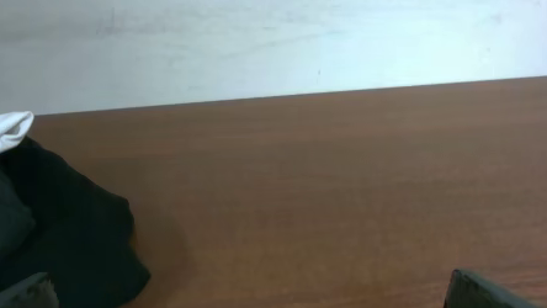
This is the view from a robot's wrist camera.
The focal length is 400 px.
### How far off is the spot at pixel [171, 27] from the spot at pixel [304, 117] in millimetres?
Approx. 228 millimetres

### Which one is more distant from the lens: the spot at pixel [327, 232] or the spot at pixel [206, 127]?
The spot at pixel [206, 127]

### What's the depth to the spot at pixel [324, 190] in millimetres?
Approx. 415 millimetres

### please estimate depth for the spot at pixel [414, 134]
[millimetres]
Approx. 509 millimetres

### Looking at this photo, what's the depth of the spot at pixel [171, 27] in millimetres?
Approx. 561 millimetres

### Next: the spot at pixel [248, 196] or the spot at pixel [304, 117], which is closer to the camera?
The spot at pixel [248, 196]

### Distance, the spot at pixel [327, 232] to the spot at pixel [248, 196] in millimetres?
Approx. 92 millimetres

